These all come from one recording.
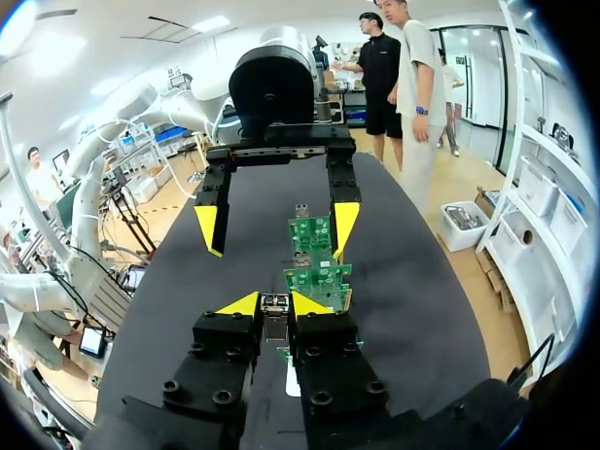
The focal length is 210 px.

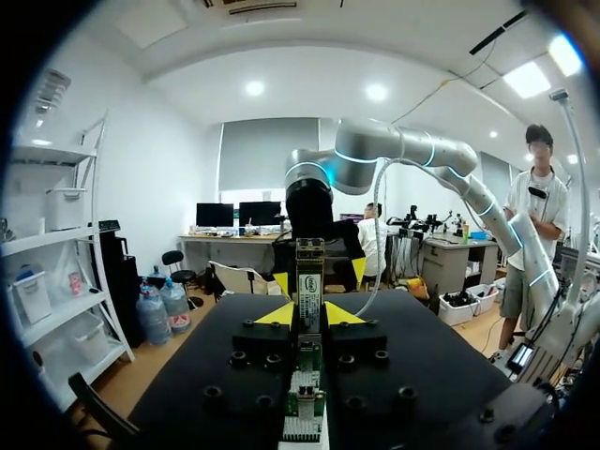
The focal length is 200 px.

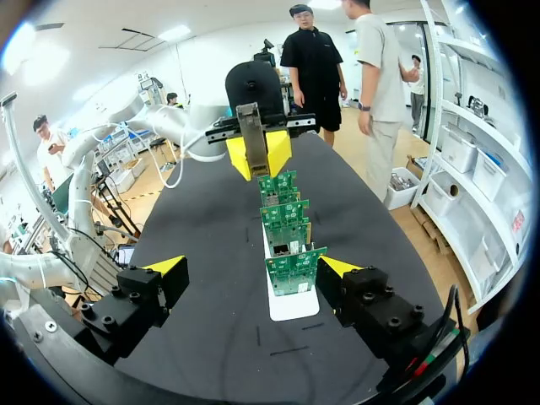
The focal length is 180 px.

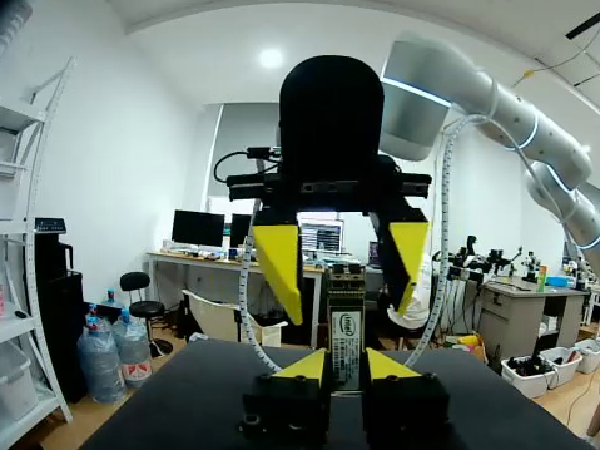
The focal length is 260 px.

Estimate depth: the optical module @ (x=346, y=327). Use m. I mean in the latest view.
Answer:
It's about 0.104 m away.
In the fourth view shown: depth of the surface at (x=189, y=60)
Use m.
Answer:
That's 2.101 m.
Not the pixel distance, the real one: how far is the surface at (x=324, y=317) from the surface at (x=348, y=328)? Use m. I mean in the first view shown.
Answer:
About 0.014 m apart.
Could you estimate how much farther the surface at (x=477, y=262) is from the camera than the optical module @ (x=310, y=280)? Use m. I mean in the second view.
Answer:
Close to 1.582 m.
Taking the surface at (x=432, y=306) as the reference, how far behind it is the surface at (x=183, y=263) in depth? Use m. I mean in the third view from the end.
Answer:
Close to 0.766 m.
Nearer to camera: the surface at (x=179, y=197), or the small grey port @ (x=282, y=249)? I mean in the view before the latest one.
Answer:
Looks like the small grey port @ (x=282, y=249).
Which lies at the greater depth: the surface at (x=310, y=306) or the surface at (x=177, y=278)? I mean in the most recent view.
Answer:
The farther one is the surface at (x=177, y=278).
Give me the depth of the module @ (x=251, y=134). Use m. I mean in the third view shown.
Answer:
The module @ (x=251, y=134) sits about 0.115 m away.
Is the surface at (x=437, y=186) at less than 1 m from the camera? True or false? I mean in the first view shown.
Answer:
False.
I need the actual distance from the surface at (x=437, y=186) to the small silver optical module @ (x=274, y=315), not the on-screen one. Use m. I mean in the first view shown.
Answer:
Approximately 2.278 m.
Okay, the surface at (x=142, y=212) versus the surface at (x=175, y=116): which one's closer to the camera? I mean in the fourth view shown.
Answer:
The surface at (x=142, y=212) is the nearer one.
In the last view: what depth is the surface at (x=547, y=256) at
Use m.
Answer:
2.485 m, roughly.
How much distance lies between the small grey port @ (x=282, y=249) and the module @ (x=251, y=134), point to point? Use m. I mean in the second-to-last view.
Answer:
They're about 0.112 m apart.
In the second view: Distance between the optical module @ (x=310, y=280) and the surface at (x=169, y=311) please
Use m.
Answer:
My estimate is 1.801 m.
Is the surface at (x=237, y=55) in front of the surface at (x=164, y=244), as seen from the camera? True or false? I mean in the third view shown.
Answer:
False.
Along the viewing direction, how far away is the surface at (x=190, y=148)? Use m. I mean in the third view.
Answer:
About 0.344 m from the camera.
